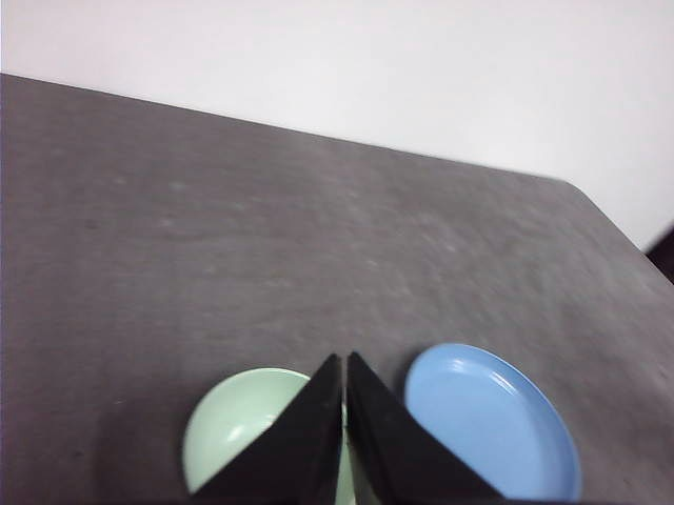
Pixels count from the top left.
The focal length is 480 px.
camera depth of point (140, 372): 0.410 m
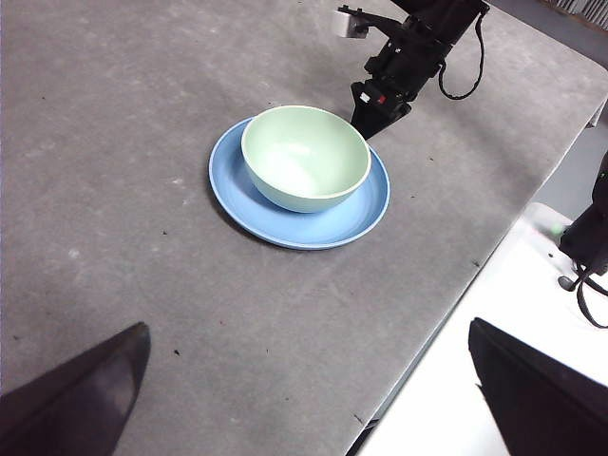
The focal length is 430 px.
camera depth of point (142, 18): 0.631 m
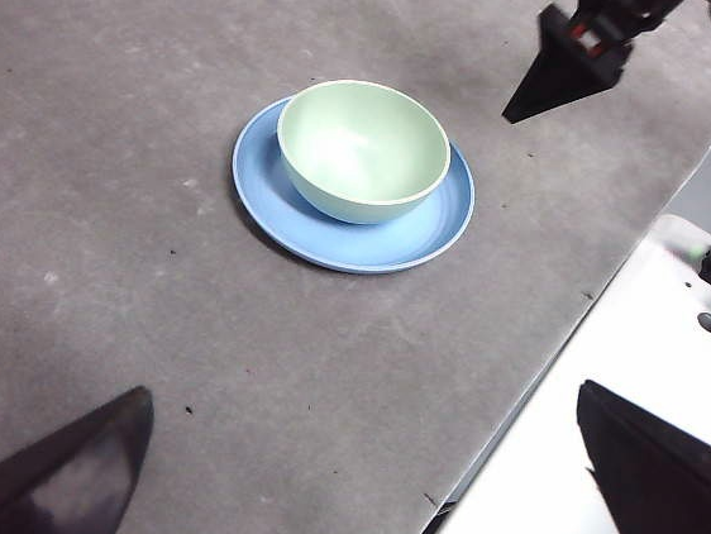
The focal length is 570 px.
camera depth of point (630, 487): 0.100 m
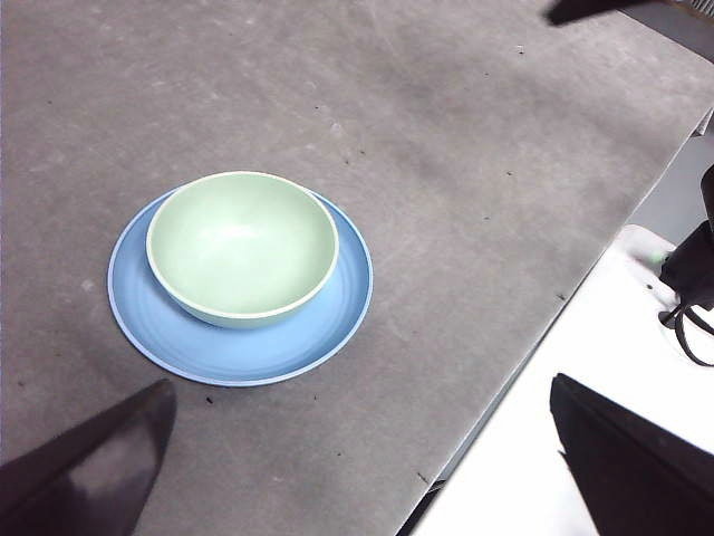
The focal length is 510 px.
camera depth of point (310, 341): 0.395 m
